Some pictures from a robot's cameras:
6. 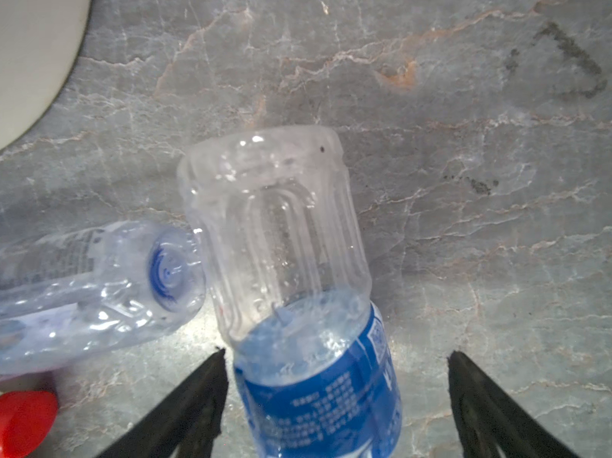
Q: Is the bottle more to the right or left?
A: left
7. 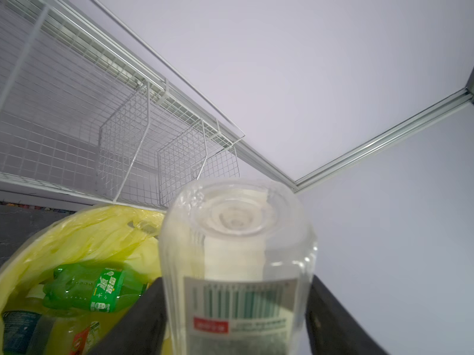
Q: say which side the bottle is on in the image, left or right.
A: left
